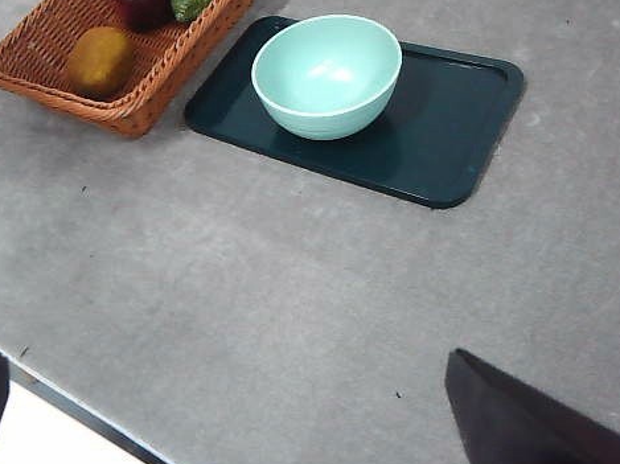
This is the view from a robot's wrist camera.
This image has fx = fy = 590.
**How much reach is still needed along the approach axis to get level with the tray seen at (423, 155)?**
0.365m

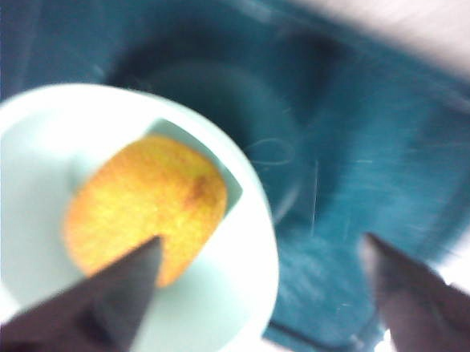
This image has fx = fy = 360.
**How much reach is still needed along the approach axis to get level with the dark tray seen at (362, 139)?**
0.052m

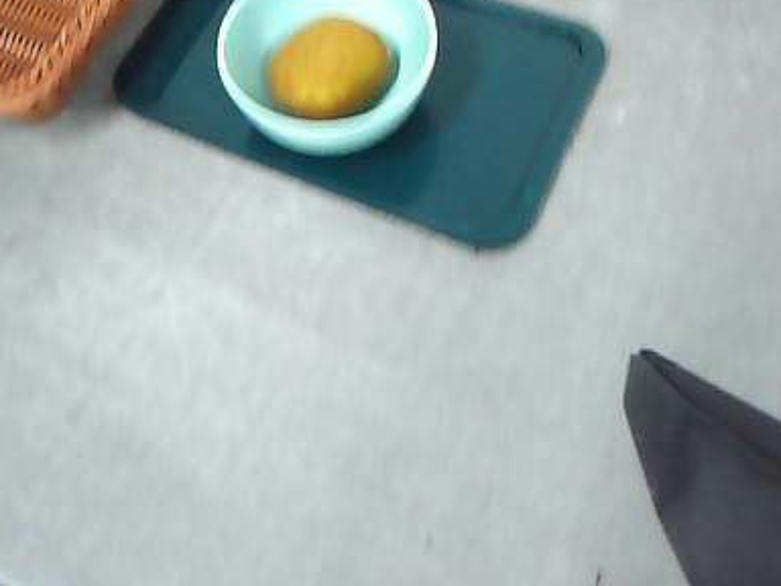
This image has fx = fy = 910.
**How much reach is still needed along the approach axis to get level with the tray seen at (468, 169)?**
0.371m

